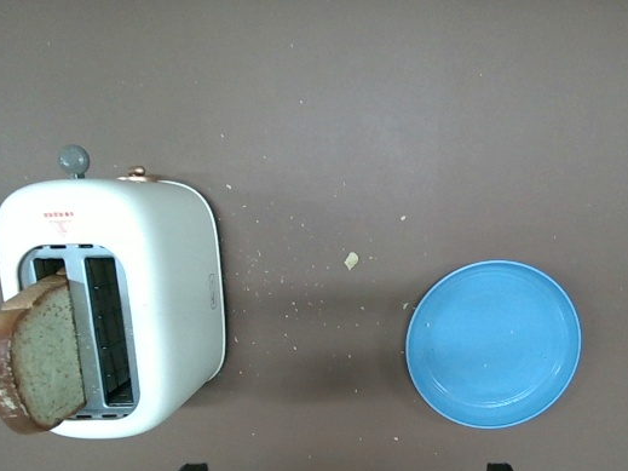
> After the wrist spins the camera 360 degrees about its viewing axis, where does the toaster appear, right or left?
Left
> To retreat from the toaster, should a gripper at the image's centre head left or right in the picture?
Right
